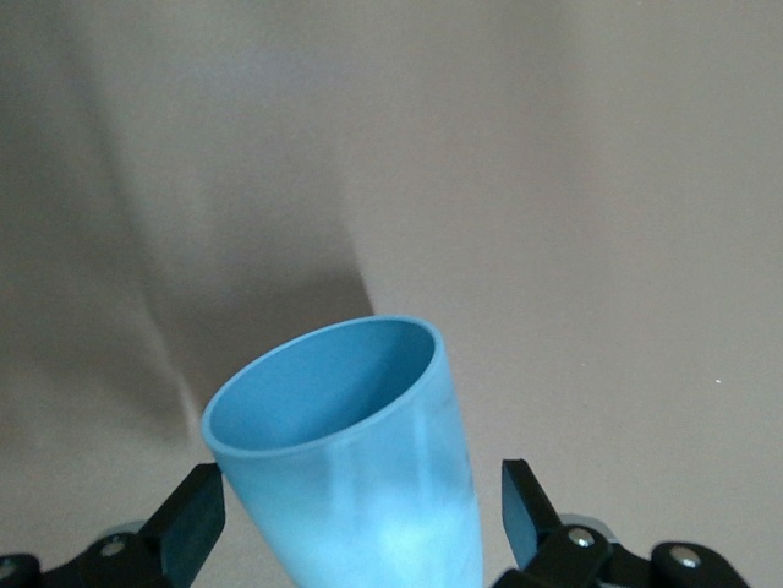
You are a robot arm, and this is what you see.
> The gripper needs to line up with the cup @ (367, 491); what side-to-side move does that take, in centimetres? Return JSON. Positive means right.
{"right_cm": 0.3}
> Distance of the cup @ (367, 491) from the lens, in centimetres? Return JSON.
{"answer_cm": 12.4}
